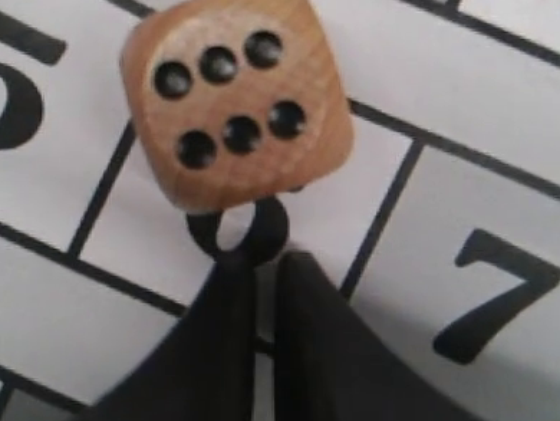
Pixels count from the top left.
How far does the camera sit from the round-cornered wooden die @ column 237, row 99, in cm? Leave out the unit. 9.4
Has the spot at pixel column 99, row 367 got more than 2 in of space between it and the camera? Yes.
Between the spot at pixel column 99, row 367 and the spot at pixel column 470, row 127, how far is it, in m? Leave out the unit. 0.078
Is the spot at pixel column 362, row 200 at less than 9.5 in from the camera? Yes.
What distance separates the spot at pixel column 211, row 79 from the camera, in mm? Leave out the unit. 95
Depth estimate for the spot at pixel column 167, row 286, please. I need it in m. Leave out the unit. 0.127
